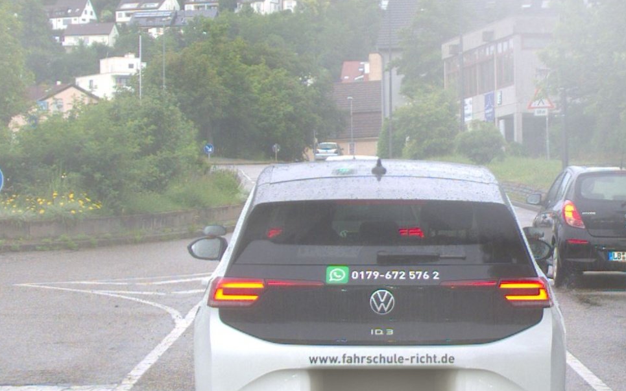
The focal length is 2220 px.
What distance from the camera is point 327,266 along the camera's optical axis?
9897 millimetres

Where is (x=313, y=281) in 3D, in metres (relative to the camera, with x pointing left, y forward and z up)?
(0.00, 9.80, -0.38)

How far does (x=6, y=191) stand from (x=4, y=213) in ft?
1.26

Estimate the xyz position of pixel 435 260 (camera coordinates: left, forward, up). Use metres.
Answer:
(-0.54, 9.84, -0.29)

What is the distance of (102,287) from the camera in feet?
85.9

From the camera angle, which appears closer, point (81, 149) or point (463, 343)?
point (463, 343)

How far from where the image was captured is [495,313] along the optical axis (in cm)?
982

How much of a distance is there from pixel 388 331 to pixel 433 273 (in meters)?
0.32

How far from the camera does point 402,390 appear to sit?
9691 mm

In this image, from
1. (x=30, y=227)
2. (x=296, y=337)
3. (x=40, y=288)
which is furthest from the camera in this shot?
(x=30, y=227)

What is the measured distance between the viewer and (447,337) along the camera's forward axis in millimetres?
9689

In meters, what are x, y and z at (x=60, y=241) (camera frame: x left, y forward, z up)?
(4.00, 35.44, -0.73)

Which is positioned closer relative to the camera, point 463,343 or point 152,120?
point 463,343

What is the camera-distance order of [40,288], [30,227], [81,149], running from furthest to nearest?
[81,149] > [30,227] > [40,288]

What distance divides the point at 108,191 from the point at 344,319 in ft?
95.5

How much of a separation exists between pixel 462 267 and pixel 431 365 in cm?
45

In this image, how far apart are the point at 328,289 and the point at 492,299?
726 millimetres

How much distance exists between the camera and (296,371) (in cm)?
974

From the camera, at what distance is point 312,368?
970 centimetres

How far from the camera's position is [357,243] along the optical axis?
9788 millimetres

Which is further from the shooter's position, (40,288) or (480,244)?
(40,288)

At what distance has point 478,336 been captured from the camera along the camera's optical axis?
976 cm

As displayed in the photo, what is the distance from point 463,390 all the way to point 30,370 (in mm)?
7221
